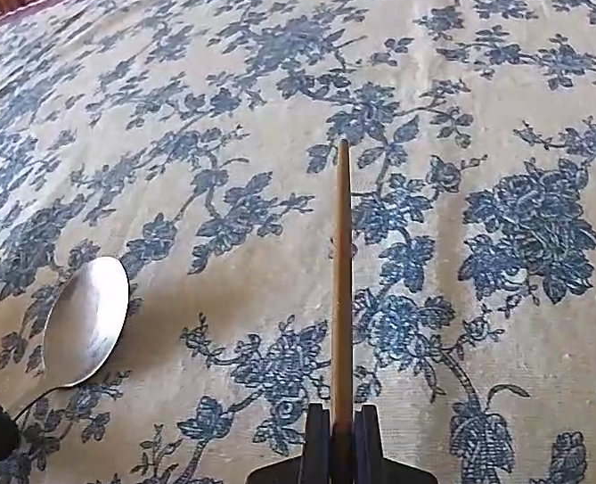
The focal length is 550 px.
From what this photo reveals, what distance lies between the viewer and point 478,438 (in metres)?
0.14

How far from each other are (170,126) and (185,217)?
3.29 inches

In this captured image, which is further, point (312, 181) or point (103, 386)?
point (312, 181)

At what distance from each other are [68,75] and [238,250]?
297 mm

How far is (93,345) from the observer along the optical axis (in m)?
0.19

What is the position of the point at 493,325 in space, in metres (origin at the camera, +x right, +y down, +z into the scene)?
(0.059, 0.025, 0.157)

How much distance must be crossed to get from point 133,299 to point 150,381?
0.04m

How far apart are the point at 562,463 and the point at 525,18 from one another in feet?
0.86

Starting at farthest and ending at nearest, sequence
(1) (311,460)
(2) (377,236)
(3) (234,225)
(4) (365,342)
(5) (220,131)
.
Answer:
(5) (220,131)
(3) (234,225)
(2) (377,236)
(4) (365,342)
(1) (311,460)

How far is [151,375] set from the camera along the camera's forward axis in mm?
179

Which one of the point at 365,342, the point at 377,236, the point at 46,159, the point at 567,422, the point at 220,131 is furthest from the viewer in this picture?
the point at 46,159

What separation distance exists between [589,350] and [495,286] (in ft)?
0.12

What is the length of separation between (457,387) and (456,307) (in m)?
0.03

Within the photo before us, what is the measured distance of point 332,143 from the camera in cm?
24.1

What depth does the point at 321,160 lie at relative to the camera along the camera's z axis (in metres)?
0.23

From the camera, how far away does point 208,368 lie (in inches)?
6.90

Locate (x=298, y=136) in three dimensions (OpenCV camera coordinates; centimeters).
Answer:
(0.0, -4.9, 25.1)

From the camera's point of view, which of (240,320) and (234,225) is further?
(234,225)

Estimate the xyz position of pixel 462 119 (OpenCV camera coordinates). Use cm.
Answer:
(7.2, -5.5, 23.1)

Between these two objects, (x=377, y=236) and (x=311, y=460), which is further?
(x=377, y=236)

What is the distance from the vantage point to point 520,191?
0.19m

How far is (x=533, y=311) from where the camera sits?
0.514 ft

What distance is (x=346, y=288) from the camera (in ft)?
0.50
